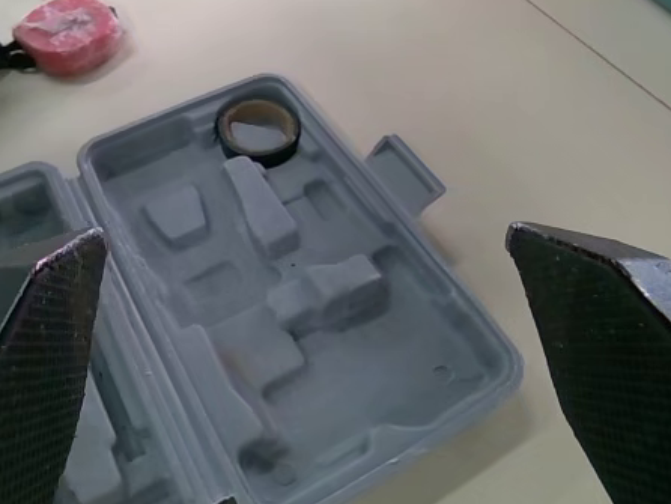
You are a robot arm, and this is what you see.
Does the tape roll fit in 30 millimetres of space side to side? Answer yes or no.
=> No.
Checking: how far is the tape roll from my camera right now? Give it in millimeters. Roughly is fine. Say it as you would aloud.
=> Three hundred thirteen millimetres.
